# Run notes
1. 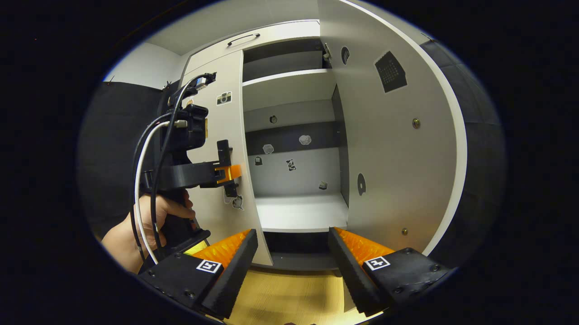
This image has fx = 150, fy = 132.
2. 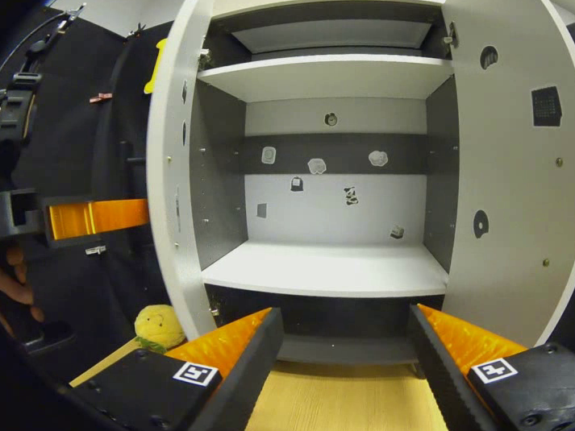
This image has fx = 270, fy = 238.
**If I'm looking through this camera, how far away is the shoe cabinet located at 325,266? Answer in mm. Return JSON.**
{"answer_mm": 531}

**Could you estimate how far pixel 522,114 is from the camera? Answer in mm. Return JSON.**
{"answer_mm": 152}

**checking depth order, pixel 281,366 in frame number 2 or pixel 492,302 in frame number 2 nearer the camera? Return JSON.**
{"answer": "pixel 492,302 in frame number 2"}

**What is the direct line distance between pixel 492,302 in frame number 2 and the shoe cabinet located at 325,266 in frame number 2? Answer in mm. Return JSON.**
{"answer_mm": 349}

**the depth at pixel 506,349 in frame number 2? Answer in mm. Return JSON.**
{"answer_mm": 66}

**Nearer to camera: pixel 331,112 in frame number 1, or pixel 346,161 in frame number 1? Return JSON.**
{"answer": "pixel 346,161 in frame number 1"}

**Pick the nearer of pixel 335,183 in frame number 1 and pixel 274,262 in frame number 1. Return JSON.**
{"answer": "pixel 274,262 in frame number 1"}

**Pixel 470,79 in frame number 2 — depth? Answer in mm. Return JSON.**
{"answer_mm": 246}

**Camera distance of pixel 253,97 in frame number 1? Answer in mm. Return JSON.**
{"answer_mm": 453}

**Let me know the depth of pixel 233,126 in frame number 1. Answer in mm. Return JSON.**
{"answer_mm": 322}

